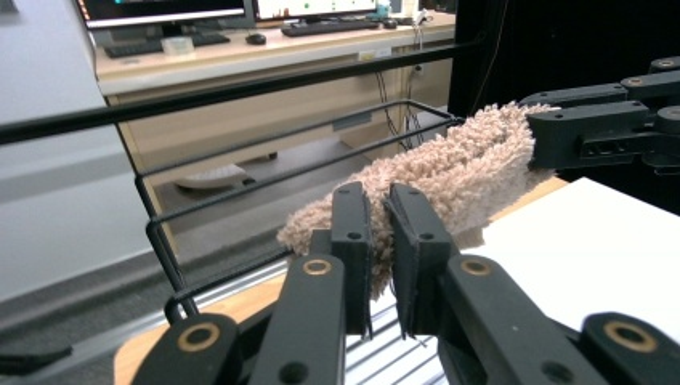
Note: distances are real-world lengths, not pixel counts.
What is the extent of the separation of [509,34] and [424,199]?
1521mm

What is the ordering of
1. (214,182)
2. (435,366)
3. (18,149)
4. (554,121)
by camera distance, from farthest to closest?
(214,182) → (18,149) → (435,366) → (554,121)

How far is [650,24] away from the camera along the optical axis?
1094mm

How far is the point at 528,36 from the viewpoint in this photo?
1.368m

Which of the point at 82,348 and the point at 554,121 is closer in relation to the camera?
the point at 554,121

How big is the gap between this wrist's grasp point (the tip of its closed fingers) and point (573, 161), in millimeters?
93

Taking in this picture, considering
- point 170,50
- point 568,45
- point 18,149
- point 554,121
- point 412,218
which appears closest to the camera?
point 412,218

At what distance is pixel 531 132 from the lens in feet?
0.469

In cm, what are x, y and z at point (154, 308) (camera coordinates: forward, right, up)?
(119.4, -64.1, -40.0)

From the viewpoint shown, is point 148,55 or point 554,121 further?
point 148,55

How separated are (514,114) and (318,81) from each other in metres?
0.969

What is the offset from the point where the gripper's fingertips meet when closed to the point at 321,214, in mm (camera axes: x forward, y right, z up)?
(1, -16, 0)

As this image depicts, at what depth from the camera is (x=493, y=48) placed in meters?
1.343

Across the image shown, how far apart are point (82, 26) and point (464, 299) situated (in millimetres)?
1608

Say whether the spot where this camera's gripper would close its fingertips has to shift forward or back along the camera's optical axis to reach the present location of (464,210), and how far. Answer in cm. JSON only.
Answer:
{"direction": "forward", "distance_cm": 2.1}

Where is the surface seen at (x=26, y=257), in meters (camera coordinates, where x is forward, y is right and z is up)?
(1.122, -1.021, -0.210)

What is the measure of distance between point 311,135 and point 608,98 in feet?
4.664

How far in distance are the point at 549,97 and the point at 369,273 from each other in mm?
125

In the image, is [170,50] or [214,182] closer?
[170,50]

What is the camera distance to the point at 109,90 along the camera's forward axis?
1.038 metres

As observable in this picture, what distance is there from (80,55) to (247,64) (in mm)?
474

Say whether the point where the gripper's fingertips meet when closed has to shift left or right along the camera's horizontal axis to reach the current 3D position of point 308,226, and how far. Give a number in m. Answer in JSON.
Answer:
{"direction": "left", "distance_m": 0.020}

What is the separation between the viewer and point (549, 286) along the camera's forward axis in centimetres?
44.6

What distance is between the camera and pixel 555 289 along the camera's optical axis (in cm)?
44.3

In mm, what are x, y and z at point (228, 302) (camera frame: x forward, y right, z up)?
(468, -151, -148)

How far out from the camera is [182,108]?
0.896 meters

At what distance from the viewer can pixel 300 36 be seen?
4.760 ft
